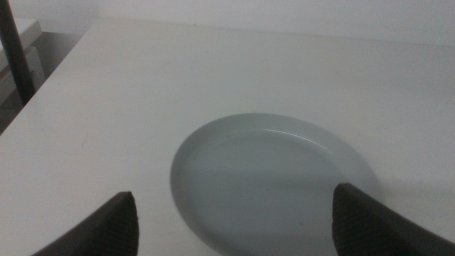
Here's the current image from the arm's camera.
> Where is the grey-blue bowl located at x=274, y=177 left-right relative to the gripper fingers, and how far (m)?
Right 0.039 m.
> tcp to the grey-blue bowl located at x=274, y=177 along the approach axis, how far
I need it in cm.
Roughly 16.2 cm.
